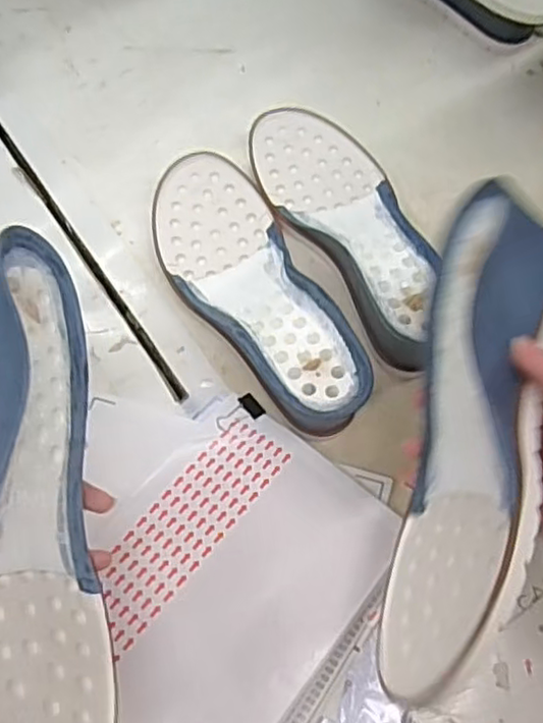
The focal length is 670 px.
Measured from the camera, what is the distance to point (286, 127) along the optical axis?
0.55m

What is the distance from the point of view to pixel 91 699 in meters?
0.29

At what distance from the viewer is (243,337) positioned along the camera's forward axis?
43.7cm

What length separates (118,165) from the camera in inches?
21.51

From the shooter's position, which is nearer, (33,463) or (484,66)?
(33,463)

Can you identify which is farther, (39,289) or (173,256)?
(173,256)

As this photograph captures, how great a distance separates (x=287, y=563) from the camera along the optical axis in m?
0.40

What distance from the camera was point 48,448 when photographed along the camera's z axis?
0.31 meters

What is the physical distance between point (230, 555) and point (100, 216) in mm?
283

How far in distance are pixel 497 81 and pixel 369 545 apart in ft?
1.40

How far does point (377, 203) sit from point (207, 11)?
0.26 metres

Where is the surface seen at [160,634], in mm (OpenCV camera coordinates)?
(-63, 155, 374)

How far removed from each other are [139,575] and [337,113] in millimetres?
404

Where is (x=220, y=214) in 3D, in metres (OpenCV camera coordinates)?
(-0.039, -0.111, 0.515)

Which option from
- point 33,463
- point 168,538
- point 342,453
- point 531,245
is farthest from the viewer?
point 342,453

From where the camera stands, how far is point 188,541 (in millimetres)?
399

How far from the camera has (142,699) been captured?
14.15 inches

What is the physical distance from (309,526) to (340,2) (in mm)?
487

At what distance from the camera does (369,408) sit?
458 mm

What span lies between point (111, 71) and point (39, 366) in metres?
0.37

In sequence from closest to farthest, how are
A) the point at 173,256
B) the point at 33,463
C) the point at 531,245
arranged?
1. the point at 33,463
2. the point at 531,245
3. the point at 173,256

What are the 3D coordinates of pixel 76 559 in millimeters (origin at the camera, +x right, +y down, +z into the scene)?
(-95, 96, 323)

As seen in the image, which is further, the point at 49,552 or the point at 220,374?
the point at 220,374
